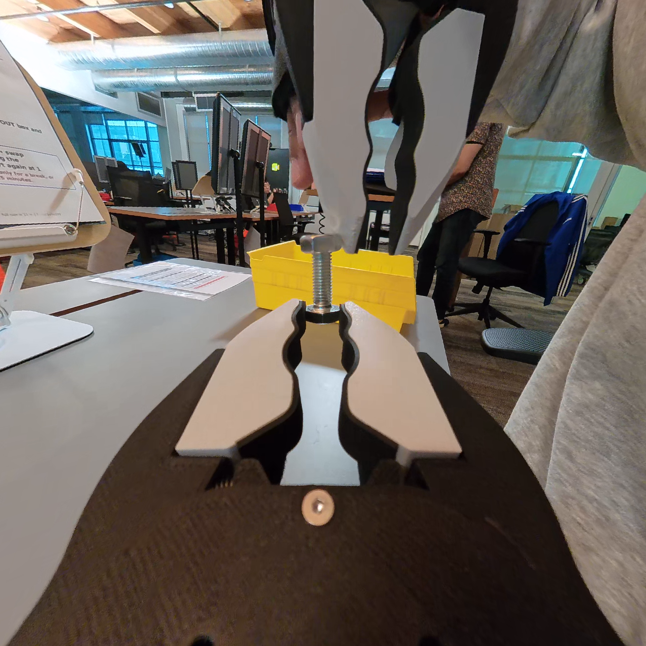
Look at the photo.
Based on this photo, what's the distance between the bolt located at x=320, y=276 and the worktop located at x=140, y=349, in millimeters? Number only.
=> 331
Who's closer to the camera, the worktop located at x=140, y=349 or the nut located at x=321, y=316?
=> nut
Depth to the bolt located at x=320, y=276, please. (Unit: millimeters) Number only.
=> 127
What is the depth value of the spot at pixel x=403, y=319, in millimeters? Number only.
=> 437
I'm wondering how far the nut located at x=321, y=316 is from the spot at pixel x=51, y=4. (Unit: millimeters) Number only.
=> 7113
